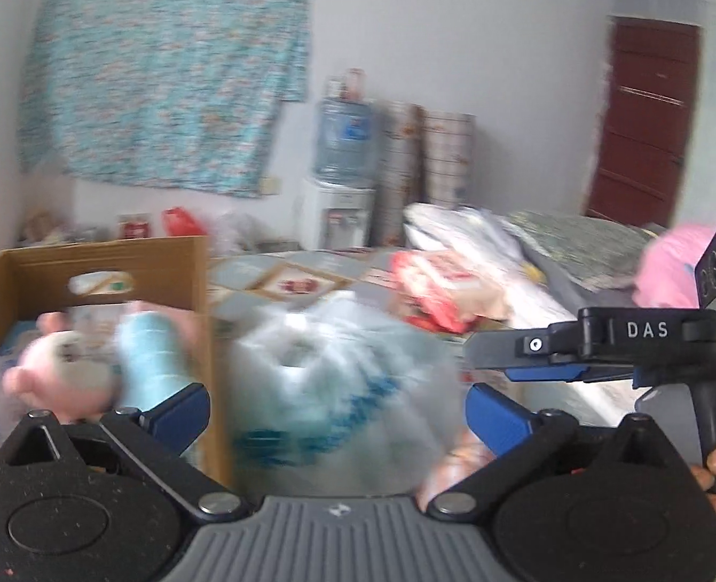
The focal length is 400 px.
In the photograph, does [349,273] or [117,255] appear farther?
[349,273]

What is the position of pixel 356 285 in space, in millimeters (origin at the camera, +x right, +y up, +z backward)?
(-2, 8, -604)

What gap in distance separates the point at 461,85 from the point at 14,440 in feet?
6.843

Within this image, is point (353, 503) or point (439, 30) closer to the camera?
point (353, 503)

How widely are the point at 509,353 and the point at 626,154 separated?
2625mm

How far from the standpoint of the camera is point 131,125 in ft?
4.419

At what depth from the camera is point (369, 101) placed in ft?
5.428

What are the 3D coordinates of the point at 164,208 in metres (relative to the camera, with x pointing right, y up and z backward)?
(-0.840, 0.365, -1.572)

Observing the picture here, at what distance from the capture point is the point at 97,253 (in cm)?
38.1

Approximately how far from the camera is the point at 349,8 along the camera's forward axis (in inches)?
57.22

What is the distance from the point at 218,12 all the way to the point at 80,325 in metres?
1.531

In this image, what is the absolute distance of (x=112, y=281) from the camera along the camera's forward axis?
400 millimetres

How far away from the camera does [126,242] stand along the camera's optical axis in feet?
1.292

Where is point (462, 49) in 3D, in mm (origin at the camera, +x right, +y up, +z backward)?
(529, 1194, -1672)

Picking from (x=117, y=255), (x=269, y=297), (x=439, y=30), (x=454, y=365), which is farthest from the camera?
(x=439, y=30)

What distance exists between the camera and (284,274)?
0.602 m

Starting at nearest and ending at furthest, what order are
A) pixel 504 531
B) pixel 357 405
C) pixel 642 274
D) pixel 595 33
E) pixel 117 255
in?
1. pixel 504 531
2. pixel 357 405
3. pixel 117 255
4. pixel 642 274
5. pixel 595 33

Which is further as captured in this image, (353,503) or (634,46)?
(634,46)

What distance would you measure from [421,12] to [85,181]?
5.577 feet

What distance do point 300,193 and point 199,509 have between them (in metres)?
1.829

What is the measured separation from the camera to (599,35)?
6.087 ft

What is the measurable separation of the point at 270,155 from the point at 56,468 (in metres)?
1.765

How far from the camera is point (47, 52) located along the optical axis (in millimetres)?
1020
